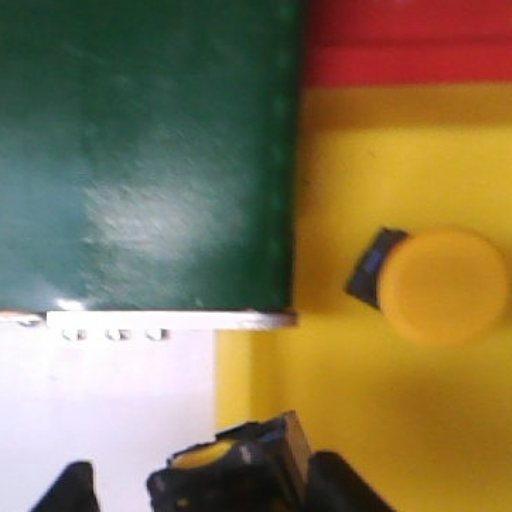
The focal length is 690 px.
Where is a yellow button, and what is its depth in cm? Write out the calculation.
Location: (444, 283)
Opposite edges: (378, 287), (511, 287)
Span in pixels = 511 - 378 = 133 px
Real span ≈ 3.8 cm
Depth = focal length · real span / span in pixels = 690 · 3.8 / 133 = 19.7 cm
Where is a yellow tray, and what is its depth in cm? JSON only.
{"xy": [509, 449], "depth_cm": 28.5}
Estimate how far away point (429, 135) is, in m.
0.278
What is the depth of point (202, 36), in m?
0.217
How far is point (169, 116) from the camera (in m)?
0.219
